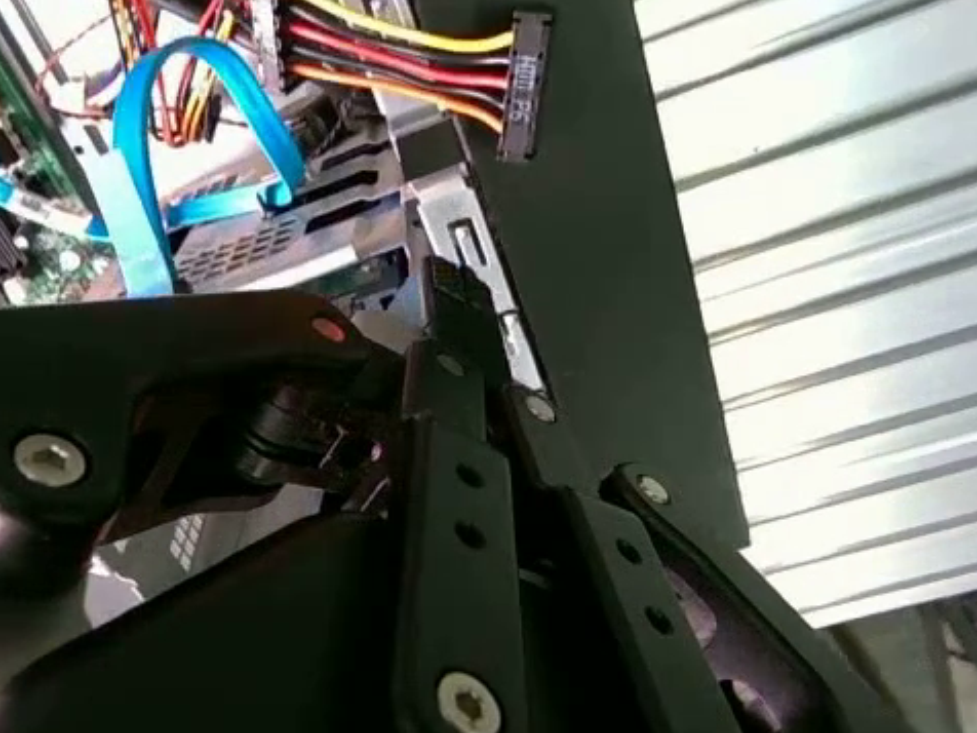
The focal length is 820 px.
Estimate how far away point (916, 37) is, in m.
0.311
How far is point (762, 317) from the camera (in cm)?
37.6
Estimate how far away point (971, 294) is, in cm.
36.7
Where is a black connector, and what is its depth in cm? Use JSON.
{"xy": [532, 27], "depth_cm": 13.3}
